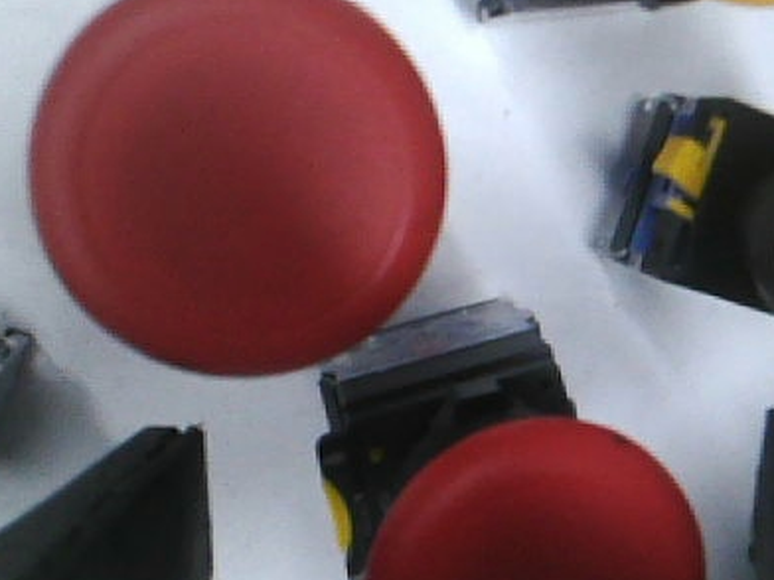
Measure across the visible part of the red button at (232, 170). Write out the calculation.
True size: about 3.7 cm
Edges: (32, 170), (445, 170)
Size in pixels = 445 - 32 = 413 px
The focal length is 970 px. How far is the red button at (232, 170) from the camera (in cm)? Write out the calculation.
Depth = focal length * true size / size in pixels = 970 * 3.7 / 413 = 8.7 cm
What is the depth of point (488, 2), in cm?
15.1
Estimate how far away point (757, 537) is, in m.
0.121
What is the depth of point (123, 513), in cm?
9.1
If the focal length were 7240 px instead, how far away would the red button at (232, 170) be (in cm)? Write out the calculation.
Depth = focal length * true size / size in pixels = 7240 * 3.7 / 413 = 64.9 cm
